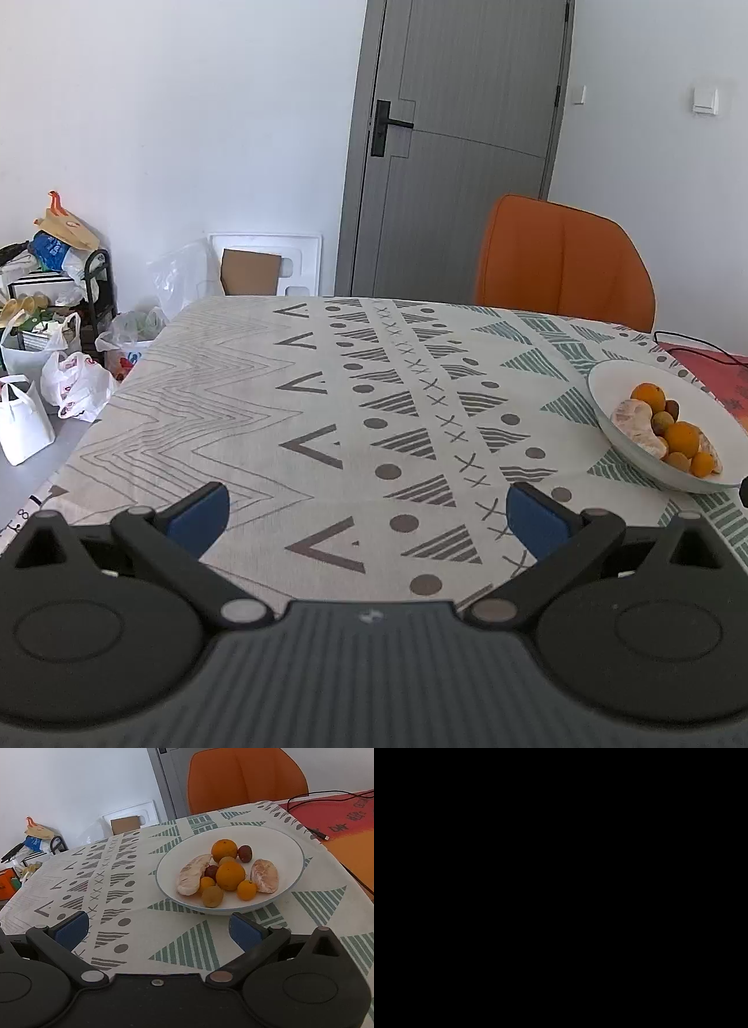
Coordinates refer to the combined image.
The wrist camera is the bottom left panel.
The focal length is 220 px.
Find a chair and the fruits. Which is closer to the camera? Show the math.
Chair: at (245, 776), depth ≈ 75.9 cm
Fruits: at (229, 873), depth ≈ 26.6 cm
Compare the depths: 26.6 < 75.9
Closer to the camera: fruits
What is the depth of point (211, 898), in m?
0.251
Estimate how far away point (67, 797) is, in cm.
177.1
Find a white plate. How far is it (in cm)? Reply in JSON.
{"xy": [286, 843], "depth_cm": 28.0}
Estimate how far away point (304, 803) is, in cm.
47.0
